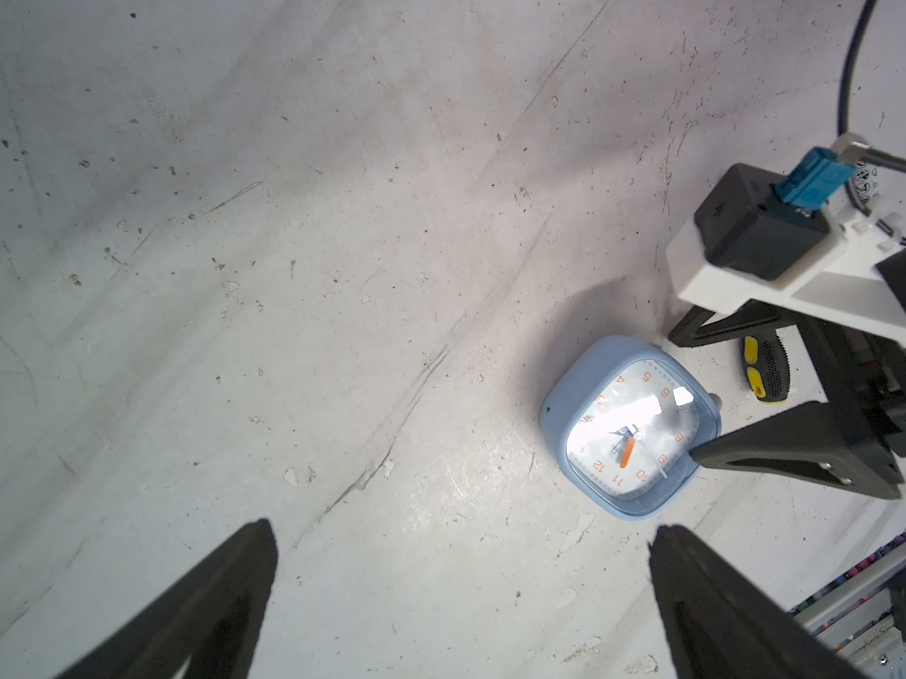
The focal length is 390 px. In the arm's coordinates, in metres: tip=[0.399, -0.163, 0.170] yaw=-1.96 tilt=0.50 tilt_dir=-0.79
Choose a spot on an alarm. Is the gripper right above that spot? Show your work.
Alarm: at (628, 410)
Going straight down, the gripper lands at: (418, 410)
Error right in the image ≈ 0.123 m
Error up in the image ≈ 0.000 m
Image right, in the arm's axes = (cos(yaw), sin(yaw)) = (cos(-1.96), sin(-1.96)) = (-0.379, -0.925)
Image up, in the arm's axes = (-sin(yaw), cos(yaw)) = (0.925, -0.379)
Move = error right × image right + error up × image up = 0.123 × (-0.379, -0.925) + 0.000 × (0.925, -0.379) = (-0.047, -0.114) m
Goal = tip + move = (0.399, -0.163) + (-0.047, -0.114) = (0.352, -0.277) m
Distance to move = √((-0.047)² + (-0.114)²) = 0.123 m
Lined up (within 0.02 m)? 0.123 ≥ 0.02, so no
